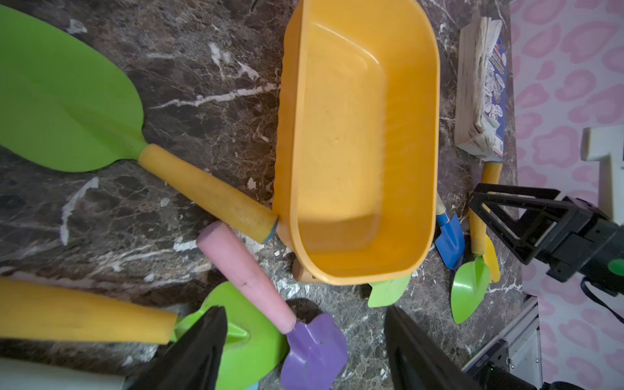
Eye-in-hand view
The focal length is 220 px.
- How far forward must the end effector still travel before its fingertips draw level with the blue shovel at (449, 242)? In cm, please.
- 20.9cm.
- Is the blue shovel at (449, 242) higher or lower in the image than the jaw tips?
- Higher.
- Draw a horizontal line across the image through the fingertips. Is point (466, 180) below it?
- No.
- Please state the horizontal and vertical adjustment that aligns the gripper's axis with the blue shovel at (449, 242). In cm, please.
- Right: 22.7cm / down: 12.9cm.
